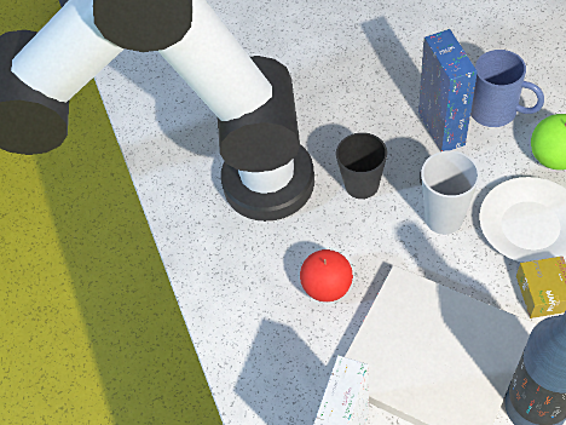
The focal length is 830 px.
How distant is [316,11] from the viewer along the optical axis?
1464mm

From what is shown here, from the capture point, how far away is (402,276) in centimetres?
113.9

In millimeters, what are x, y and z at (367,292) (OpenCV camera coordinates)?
(117, 112, 1160)

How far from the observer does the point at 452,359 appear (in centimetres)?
106.9

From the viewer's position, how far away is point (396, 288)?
113.0 cm

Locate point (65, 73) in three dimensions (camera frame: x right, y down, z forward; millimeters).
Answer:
(-256, -164, 980)

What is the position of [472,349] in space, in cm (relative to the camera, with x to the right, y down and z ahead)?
(24.4, 17.6, 107.4)

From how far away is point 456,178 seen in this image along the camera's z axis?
117.3 cm

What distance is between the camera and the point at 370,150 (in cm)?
122.9

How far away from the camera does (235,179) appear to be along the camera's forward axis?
1.242 m

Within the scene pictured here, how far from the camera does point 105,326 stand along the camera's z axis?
6.149 ft

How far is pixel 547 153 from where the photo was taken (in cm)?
119.7
